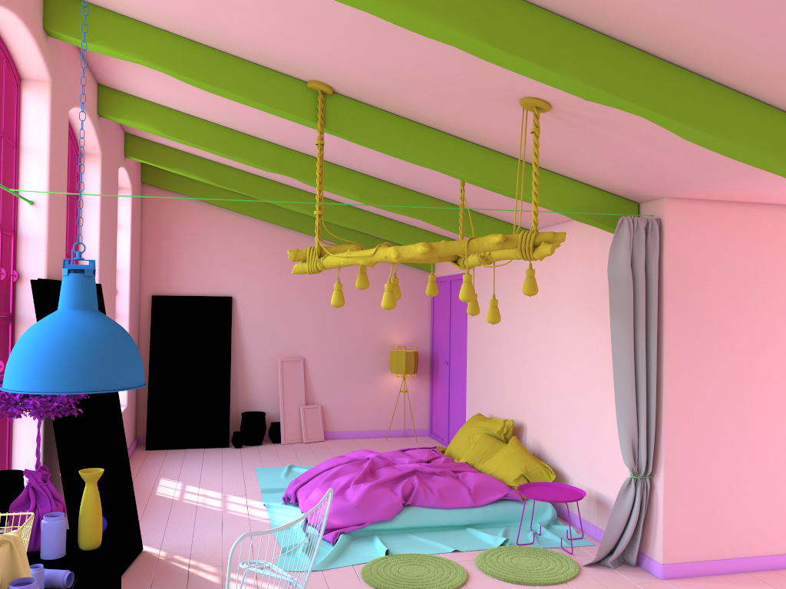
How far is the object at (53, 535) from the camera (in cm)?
327.8
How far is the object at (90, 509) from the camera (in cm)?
338.3
